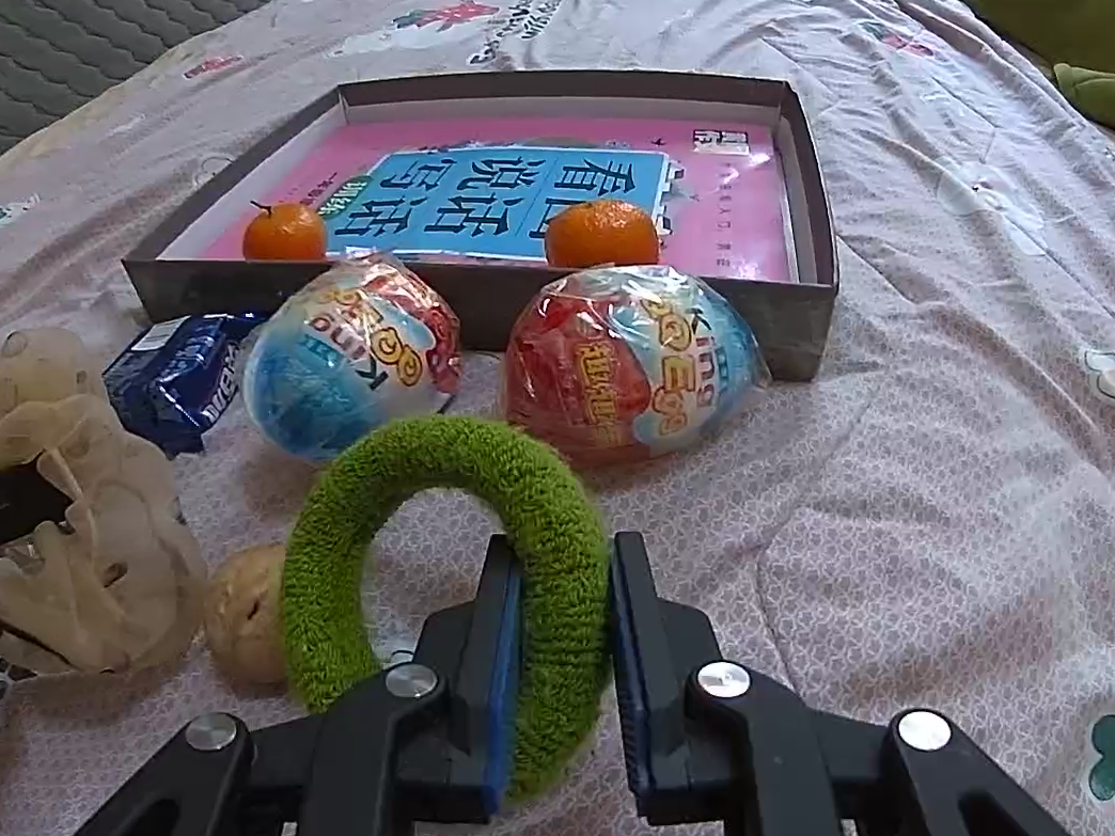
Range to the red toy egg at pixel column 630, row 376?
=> 0.161 m
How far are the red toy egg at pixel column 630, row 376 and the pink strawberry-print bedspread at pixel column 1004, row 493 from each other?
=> 0.123 m
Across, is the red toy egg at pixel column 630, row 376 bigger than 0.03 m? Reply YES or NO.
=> YES
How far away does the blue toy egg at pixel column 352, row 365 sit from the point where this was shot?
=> 0.161 m
